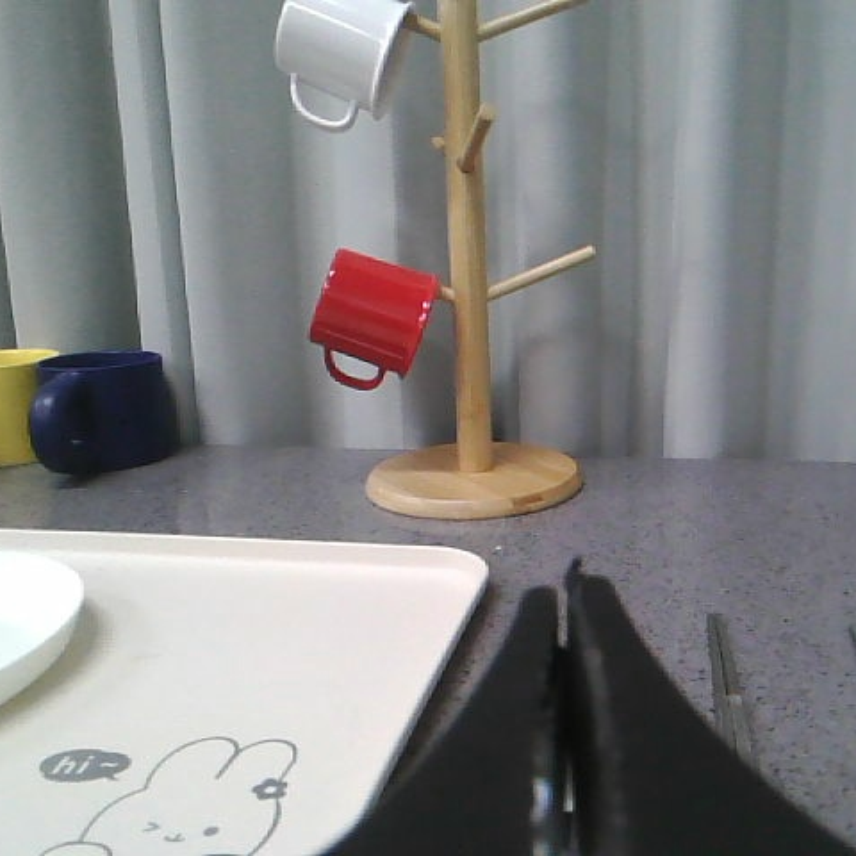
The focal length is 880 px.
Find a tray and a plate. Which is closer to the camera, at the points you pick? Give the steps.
Tray: pixel (230, 699), depth ≈ 35.0 cm
Plate: pixel (32, 589), depth ≈ 43.2 cm
Comparison: 35.0 < 43.2
Answer: tray
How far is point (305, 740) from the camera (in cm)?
32.3
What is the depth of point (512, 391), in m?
0.696
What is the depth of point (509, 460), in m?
0.628
